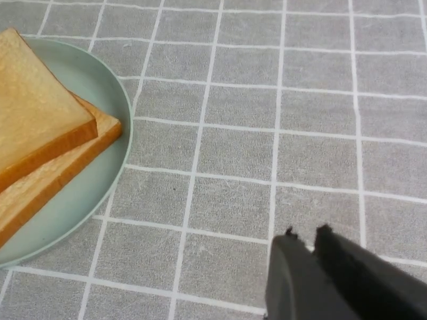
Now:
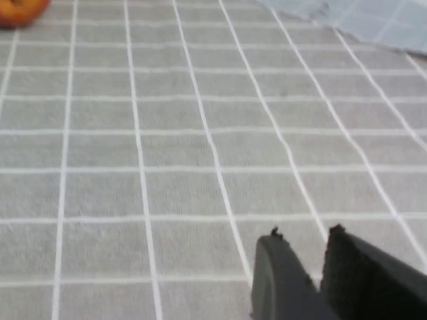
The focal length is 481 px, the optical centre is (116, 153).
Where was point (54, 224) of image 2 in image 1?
[267, 186]
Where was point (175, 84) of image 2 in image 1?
[403, 36]
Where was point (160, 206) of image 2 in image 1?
[376, 181]
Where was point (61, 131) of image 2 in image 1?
[275, 87]
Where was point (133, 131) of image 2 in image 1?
[350, 92]
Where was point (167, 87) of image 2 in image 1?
[392, 40]
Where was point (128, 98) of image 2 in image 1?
[347, 51]
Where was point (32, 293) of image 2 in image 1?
[248, 248]
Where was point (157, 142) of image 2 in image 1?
[377, 107]
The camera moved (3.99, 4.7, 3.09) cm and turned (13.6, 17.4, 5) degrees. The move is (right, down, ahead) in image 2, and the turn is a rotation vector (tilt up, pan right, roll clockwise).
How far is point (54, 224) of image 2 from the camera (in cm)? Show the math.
In image 1: (267, 186)
Lens distortion: small
With the camera's turn undone = (267, 186) rotated by (-13.6, -17.4, -5) degrees = (126, 294)
Parallax in x = 126 − 54 = 72 px
Pixels from centre = 126 − 116 = 10 px
Depth = (focal length × move right − pixels from centre × move ahead) / parallax = (481 × 3.99 − 10 × 3.09) / 72 = (1919.19 − 30.9) / 72 = 1888.29 / 72 = 26.2 cm
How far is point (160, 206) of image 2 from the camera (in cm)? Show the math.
In image 1: (376, 181)
Lens distortion: small
With the camera's turn undone = (376, 181) rotated by (-13.6, -17.4, -5) degrees = (221, 275)
Parallax in y = 275 − 206 = 69 px
Pixels from centre = 275 − 153 = 122 px
Depth = (focal length × move down − pixels from centre × move ahead) / parallax = (481 × 4.7 − 122 × 3.09) / 69 = (2260.7 − 376.98) / 69 = 1883.72 / 69 = 27.3 cm
